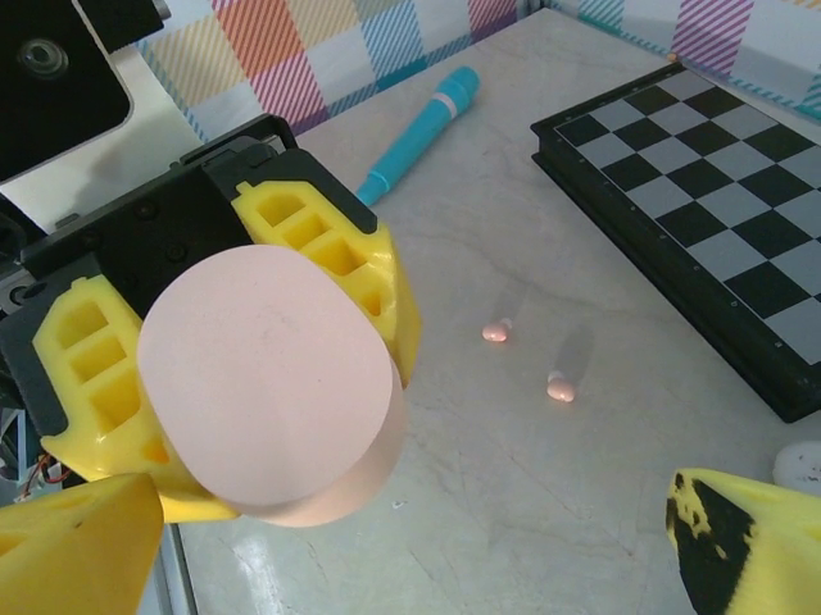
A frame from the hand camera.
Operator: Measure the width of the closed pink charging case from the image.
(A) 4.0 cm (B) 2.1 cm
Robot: A
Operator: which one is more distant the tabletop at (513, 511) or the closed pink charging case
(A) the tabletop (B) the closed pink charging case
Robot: A
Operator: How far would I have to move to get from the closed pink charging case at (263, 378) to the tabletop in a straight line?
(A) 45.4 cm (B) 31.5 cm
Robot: B
